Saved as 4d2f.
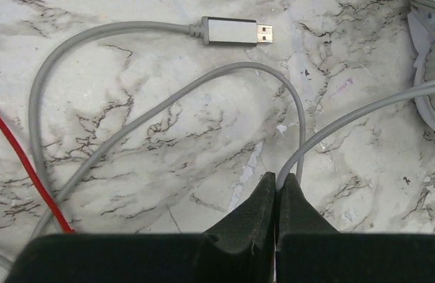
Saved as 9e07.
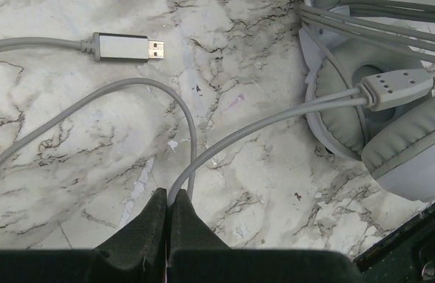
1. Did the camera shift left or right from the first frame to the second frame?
Right
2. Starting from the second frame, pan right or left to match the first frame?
Left
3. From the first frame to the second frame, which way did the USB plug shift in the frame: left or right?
Left
